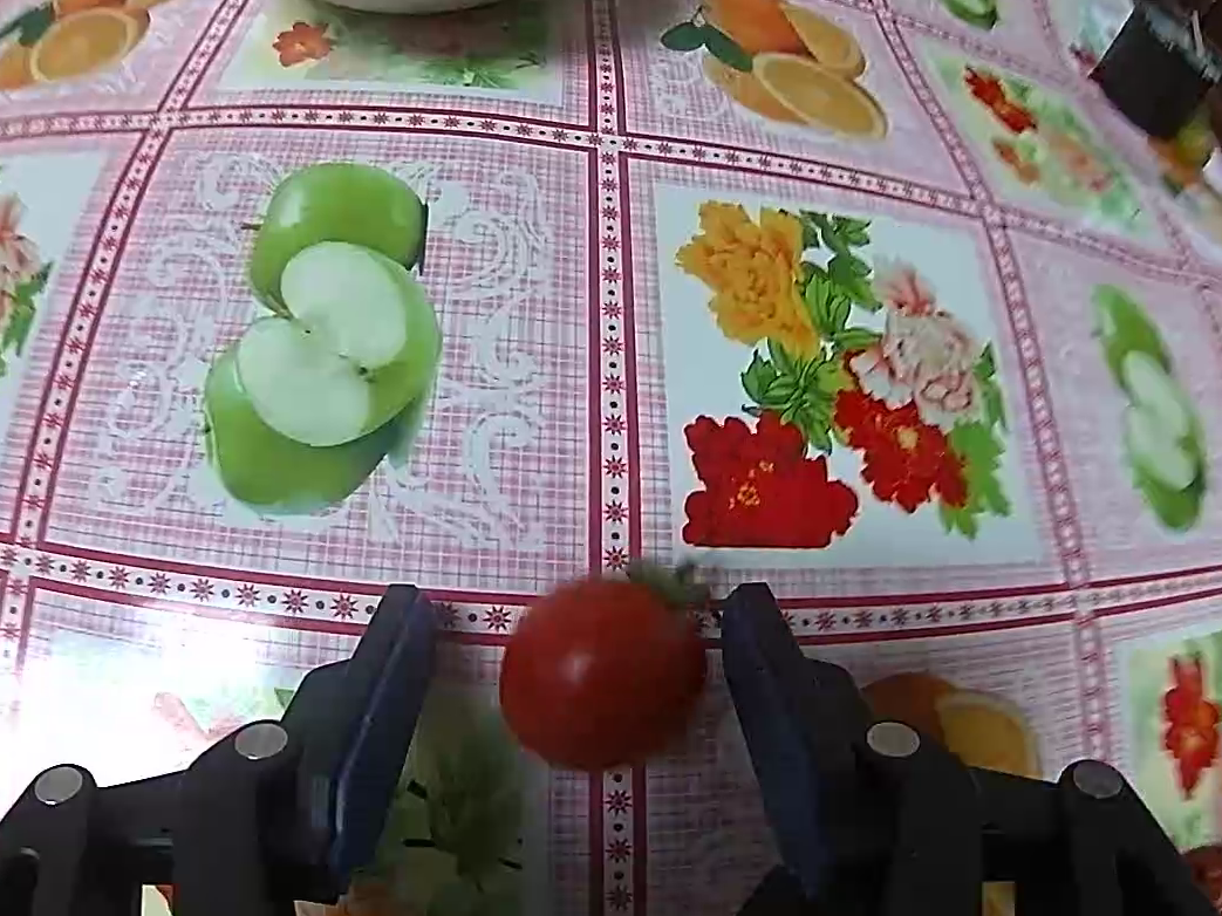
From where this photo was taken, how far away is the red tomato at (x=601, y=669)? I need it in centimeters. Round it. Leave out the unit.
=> 10
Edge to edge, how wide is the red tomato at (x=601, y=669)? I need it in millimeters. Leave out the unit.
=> 32
